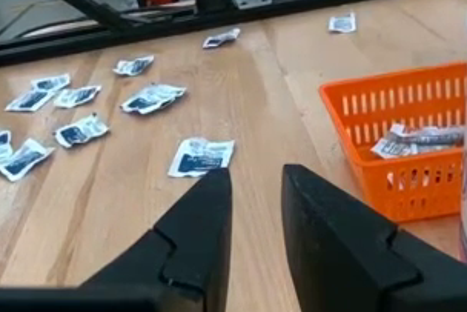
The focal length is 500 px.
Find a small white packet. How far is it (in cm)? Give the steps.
Location: (34, 152)
Edge pixels: (2, 173), (43, 147)
Span in the image = √((43 − 2)² + (173 − 147)²) = 49 px
True span ≈ 4.5 cm
Distance from the camera = focal length × true span ÷ span in the image = 500 × 4.5 ÷ 49 = 45.9 cm
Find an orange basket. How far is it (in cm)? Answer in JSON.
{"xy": [415, 97], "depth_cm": 37.4}
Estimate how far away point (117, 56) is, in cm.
70.0
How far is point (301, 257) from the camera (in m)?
0.089
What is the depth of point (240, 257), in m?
0.314
